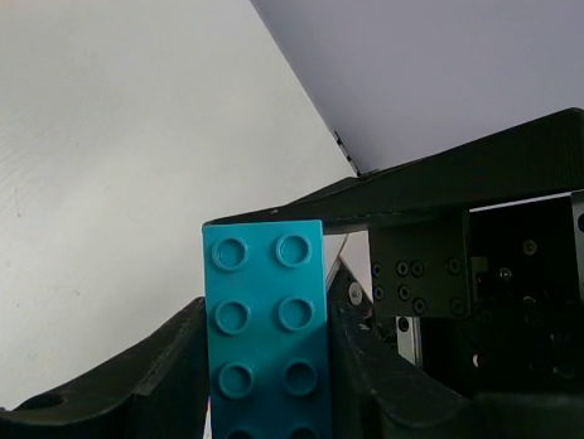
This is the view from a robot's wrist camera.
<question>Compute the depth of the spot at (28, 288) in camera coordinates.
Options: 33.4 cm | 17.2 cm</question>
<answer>33.4 cm</answer>
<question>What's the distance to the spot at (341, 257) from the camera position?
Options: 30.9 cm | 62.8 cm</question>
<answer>62.8 cm</answer>
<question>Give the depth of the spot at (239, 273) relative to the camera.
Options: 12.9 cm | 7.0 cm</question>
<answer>12.9 cm</answer>
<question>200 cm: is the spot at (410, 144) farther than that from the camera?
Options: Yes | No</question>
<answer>No</answer>
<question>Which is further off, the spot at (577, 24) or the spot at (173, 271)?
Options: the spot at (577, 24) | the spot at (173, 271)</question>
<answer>the spot at (577, 24)</answer>
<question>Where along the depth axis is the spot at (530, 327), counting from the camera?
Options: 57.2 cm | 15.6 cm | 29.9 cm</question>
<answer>15.6 cm</answer>
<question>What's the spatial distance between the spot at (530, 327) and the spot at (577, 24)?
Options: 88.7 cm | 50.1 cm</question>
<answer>50.1 cm</answer>
